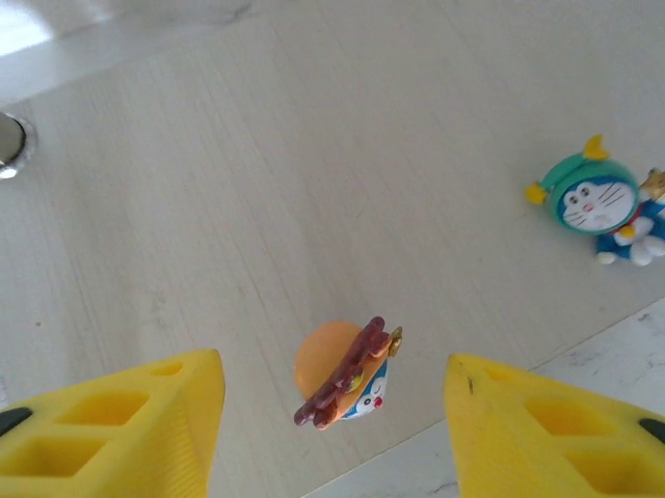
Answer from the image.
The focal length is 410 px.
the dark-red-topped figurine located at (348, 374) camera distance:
11 cm
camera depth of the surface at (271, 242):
16 cm
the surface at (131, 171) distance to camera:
17 cm
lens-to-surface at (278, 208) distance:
17 cm
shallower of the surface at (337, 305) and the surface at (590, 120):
The surface at (337, 305)
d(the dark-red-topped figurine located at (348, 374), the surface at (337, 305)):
5 cm
